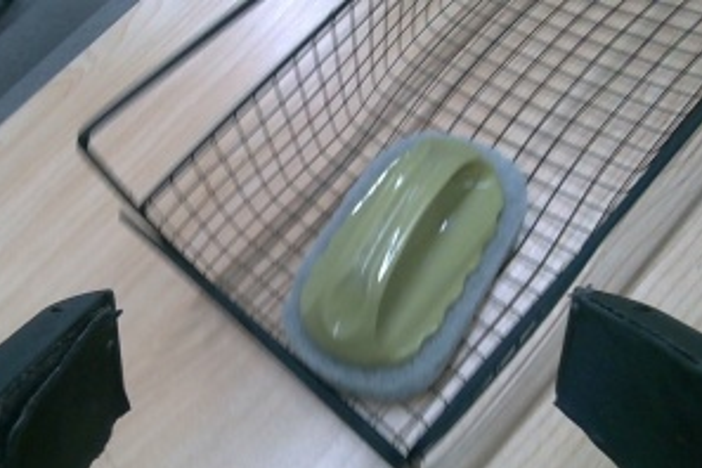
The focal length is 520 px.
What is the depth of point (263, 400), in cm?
24.7
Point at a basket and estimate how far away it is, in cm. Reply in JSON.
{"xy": [580, 83], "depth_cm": 26.9}
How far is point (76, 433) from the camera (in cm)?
7.8
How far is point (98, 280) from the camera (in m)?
0.306
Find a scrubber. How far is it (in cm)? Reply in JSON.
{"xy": [414, 242], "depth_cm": 22.1}
